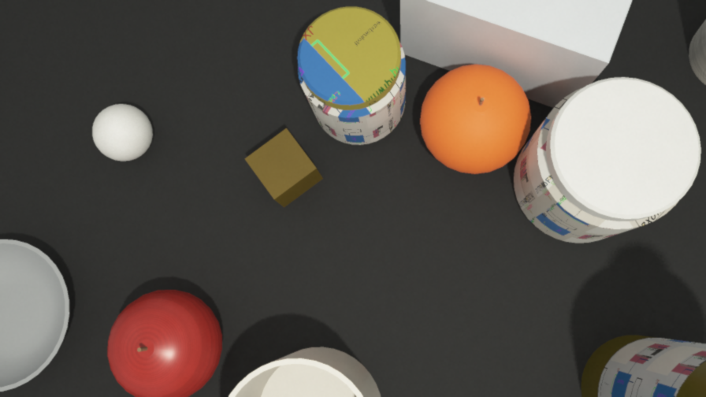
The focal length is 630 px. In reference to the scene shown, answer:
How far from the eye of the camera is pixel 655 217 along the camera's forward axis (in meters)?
0.36

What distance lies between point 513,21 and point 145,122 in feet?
0.89

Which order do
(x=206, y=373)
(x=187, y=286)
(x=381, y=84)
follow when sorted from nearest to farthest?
(x=381, y=84), (x=206, y=373), (x=187, y=286)

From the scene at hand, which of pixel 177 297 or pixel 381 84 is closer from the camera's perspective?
pixel 381 84

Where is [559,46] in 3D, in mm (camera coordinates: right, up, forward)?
(124, 92, 379)

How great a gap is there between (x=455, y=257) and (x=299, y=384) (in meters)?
0.14

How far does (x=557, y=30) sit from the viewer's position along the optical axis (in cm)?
38.0

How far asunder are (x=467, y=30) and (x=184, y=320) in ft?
0.86

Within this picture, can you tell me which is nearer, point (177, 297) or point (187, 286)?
point (177, 297)

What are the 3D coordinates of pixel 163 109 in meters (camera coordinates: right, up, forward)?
(-0.150, 0.071, 0.499)

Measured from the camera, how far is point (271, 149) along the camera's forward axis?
17.62 inches

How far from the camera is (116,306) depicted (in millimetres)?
475

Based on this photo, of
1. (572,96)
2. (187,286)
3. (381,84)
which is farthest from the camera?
(187,286)

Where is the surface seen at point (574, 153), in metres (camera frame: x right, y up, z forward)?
(0.126, 0.026, 0.357)

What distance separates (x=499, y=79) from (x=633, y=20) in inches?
5.74

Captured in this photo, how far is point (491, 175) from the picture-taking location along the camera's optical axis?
18.46 inches

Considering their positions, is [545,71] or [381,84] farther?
[545,71]

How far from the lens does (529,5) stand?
38.4 centimetres

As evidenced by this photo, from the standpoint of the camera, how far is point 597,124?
0.36 metres

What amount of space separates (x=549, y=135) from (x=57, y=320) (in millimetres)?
374

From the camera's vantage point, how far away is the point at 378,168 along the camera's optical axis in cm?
47.7

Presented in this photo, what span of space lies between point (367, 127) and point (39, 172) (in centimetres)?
26.8

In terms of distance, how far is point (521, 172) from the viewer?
1.415ft
